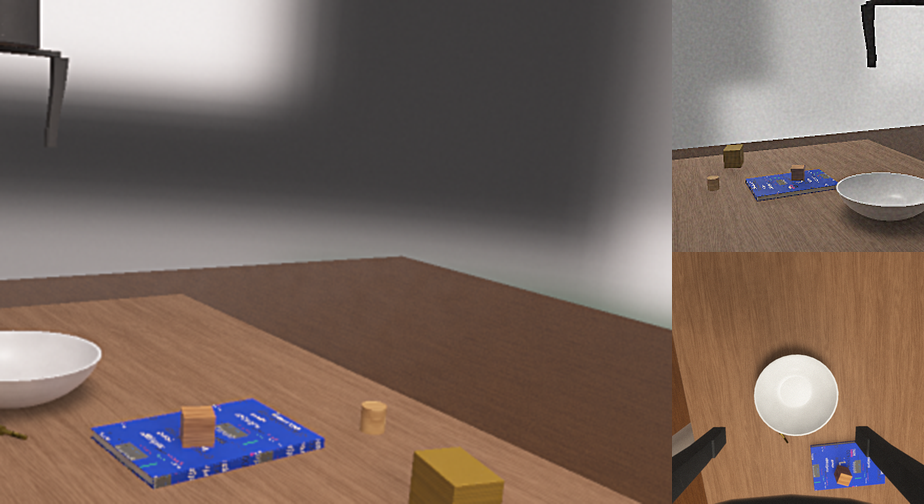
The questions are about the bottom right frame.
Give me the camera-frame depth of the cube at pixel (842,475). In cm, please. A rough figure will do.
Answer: approximately 39 centimeters
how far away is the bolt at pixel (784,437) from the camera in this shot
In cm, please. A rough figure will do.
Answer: approximately 40 centimeters
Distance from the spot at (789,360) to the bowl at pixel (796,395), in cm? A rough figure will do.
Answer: approximately 9 centimeters
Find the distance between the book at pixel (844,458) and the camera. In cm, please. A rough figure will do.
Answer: approximately 41 centimeters
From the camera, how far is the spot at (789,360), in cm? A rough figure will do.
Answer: approximately 35 centimeters
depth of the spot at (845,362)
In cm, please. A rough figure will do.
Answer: approximately 38 centimeters
